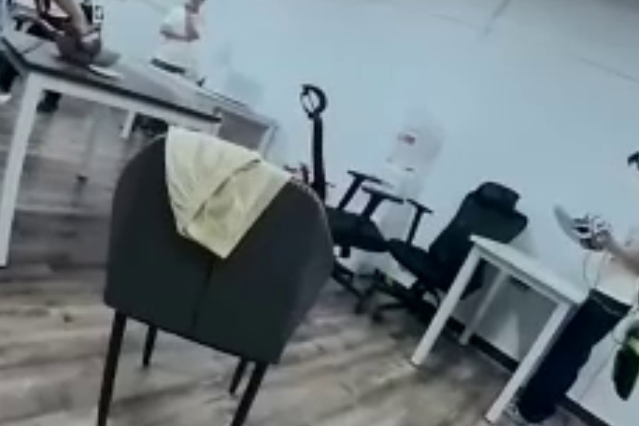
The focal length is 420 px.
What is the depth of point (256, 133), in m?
3.801
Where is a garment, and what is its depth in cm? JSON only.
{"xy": [225, 191], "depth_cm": 61.6}
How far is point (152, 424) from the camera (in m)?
1.020
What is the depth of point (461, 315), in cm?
285.9
